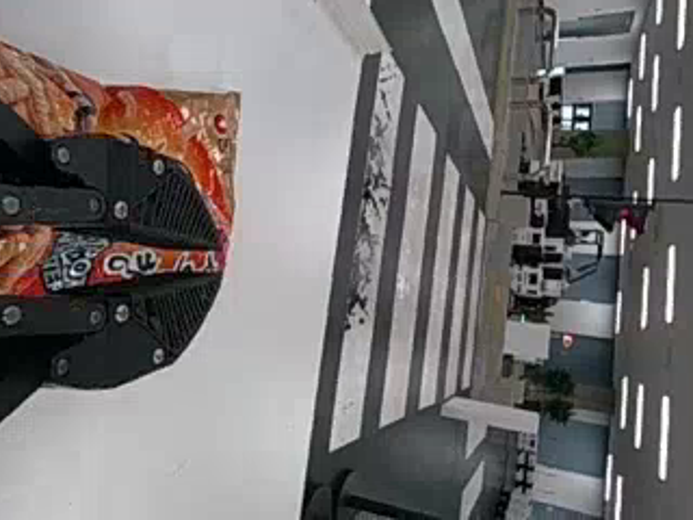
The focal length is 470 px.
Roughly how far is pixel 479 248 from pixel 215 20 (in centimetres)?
587.4

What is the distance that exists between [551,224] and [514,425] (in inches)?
233.74

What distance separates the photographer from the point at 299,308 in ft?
1.820

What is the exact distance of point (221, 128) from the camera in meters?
0.340

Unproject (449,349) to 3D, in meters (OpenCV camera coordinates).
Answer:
(1.051, 0.917, 4.766)

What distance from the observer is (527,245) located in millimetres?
8827

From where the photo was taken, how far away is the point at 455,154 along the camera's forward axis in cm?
447.3

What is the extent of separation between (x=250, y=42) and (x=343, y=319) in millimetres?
2064

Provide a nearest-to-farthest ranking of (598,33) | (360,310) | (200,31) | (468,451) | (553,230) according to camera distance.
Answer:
(200,31) < (360,310) < (468,451) < (553,230) < (598,33)

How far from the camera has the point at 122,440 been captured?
34.1cm

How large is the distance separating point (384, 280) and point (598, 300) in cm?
1251.1

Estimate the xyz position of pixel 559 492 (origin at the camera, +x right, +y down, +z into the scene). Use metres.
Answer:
(5.873, 6.415, 12.679)

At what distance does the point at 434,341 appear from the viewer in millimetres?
4182

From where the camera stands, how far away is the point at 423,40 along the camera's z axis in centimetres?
335.0

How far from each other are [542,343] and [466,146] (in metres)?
4.833

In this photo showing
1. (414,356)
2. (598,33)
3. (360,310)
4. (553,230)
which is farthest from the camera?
(598,33)

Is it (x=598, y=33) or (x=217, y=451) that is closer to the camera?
(x=217, y=451)

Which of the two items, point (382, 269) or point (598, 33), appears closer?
point (382, 269)

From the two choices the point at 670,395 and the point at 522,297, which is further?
the point at 522,297

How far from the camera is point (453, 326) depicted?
4.908 meters

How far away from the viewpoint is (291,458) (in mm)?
560

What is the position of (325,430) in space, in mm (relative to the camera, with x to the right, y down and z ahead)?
(-101, 851, 2357)

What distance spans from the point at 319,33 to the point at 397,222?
255.6 centimetres
